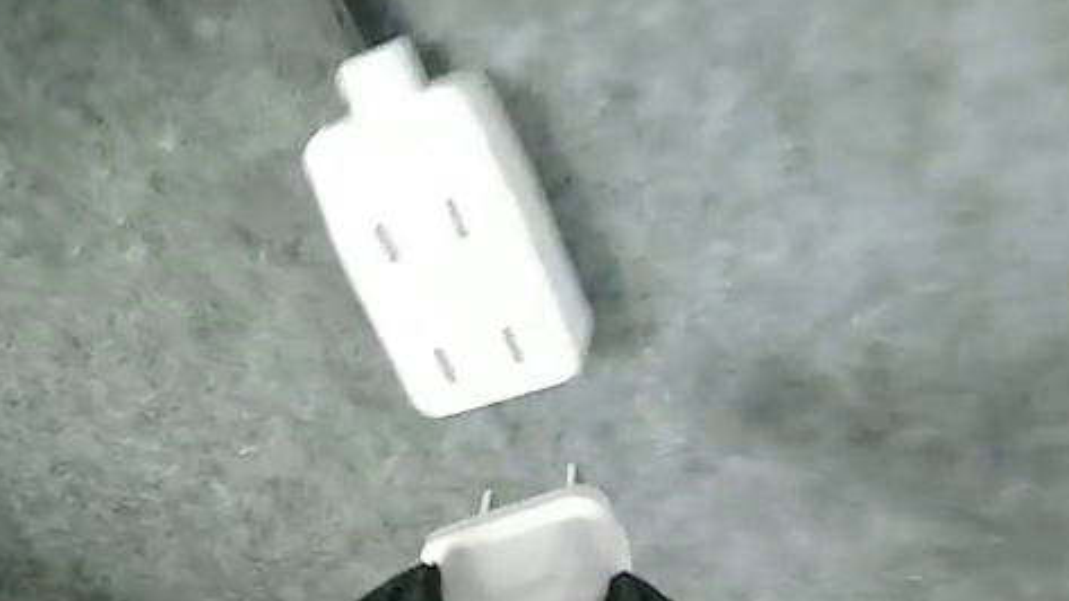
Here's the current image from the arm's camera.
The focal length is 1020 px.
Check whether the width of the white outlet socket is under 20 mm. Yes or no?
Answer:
no
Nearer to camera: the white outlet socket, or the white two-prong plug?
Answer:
Closer: the white two-prong plug
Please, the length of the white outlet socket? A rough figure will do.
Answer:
It's 57 mm long.
